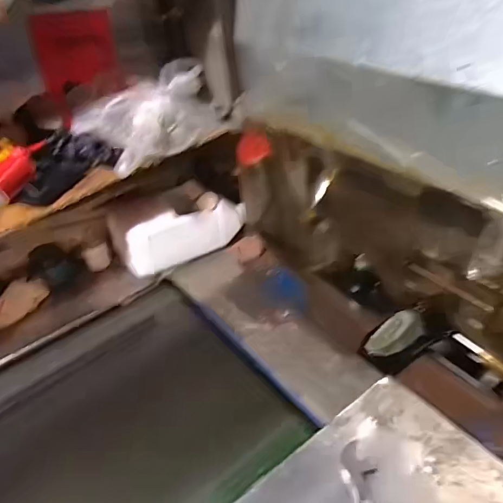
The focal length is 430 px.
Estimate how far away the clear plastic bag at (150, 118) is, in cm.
78.1
